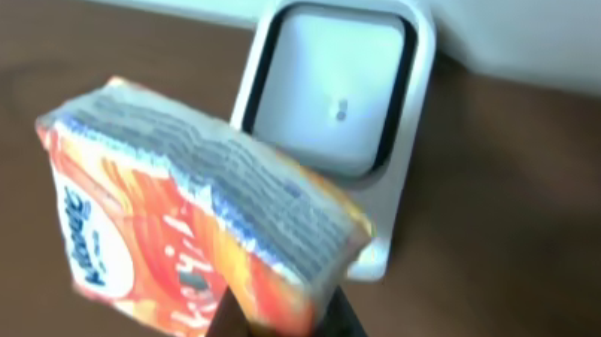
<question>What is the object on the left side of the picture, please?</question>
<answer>It is an orange and white packet with printed lettering on it.</answer>
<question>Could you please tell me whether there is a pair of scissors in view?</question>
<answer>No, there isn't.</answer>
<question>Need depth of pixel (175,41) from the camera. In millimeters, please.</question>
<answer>352 mm</answer>
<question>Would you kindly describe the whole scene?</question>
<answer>An orange and white packet with blue details is near the dark tips of a gripper at the bottom of the view. Behind it, a white rectangular object with rounded corners and black strips along its inner sides rests on a dark brown surface. The picture is quite blurry, and a pale area runs along the top edge.</answer>
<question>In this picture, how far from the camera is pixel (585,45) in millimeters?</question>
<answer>252 mm</answer>
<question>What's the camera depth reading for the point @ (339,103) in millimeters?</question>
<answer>216 mm</answer>
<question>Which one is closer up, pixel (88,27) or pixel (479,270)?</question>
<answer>pixel (479,270)</answer>
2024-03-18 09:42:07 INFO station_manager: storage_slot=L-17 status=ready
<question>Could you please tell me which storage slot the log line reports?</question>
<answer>The log line reports storage slot L-17.</answer>
